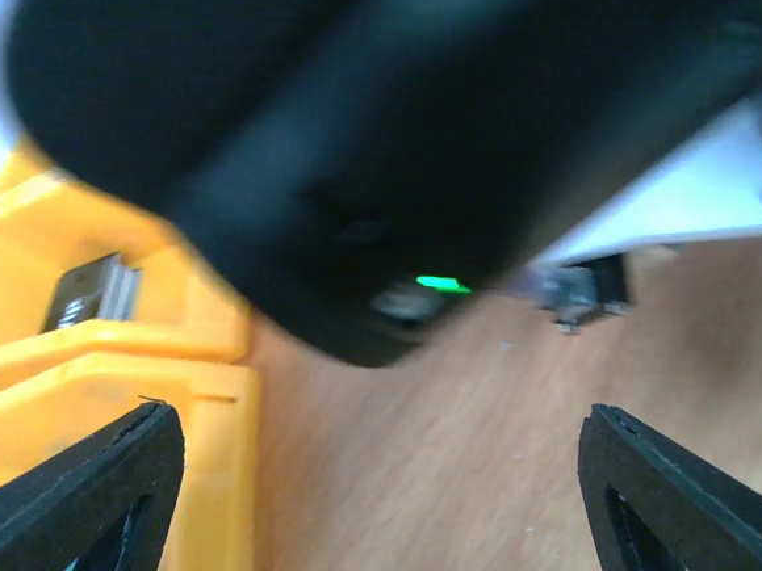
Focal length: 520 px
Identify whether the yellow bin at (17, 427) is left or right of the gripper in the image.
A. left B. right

A

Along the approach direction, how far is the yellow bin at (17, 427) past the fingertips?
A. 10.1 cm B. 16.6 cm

A

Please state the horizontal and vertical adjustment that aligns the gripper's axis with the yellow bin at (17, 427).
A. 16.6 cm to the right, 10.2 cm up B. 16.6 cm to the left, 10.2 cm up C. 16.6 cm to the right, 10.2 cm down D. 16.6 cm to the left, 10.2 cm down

D

